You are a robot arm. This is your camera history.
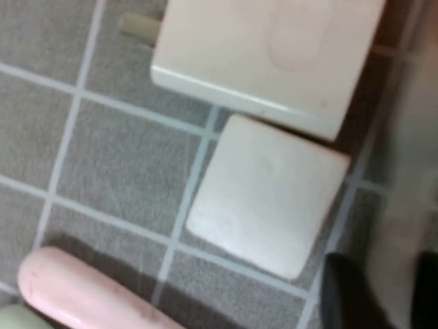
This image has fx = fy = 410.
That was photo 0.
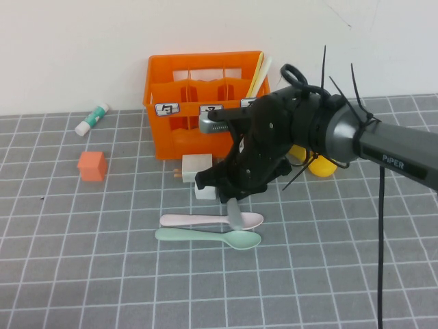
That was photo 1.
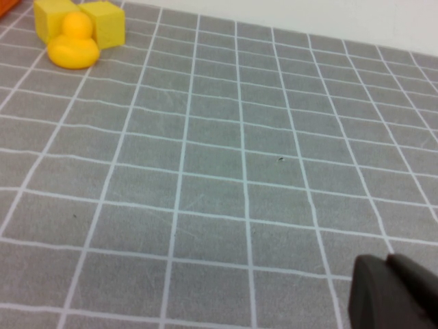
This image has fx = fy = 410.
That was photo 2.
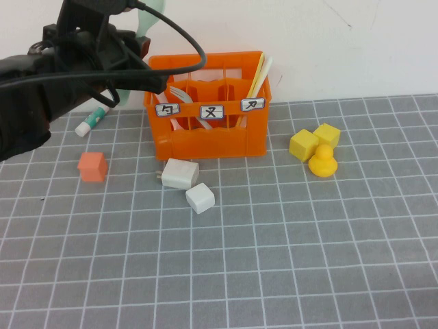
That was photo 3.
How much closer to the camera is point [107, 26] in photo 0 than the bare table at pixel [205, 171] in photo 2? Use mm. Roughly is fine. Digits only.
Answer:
172
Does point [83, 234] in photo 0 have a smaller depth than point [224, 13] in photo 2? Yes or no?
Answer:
yes
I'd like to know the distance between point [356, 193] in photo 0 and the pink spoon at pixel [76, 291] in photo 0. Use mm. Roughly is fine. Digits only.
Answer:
100
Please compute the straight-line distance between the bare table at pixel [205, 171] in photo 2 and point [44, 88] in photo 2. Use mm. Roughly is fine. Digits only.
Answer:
171
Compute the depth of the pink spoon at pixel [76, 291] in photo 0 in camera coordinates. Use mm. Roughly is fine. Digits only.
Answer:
143
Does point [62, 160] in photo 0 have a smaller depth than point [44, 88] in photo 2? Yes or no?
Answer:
yes
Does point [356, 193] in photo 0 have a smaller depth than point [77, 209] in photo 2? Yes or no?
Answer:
yes
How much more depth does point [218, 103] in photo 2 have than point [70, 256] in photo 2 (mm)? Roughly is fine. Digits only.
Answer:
164
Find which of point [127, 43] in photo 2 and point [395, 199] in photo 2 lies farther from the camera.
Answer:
point [127, 43] in photo 2
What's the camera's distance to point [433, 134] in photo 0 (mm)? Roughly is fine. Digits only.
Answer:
130
